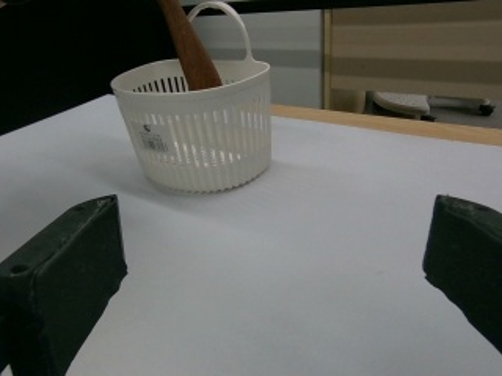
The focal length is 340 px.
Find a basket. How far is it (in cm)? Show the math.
Pixel: (200, 130)
Edges: (128, 127), (268, 77)
Span in pixels = √((268 − 128)² + (127 − 77)²) = 149 px
Actual span ≈ 13.8 cm
Distance = focal length × actual span / span in pixels = 340 × 13.8 / 149 = 31.5 cm
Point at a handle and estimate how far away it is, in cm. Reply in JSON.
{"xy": [200, 72], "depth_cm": 32.5}
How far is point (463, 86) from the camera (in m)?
1.24
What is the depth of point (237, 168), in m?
0.32
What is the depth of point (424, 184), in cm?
30.3
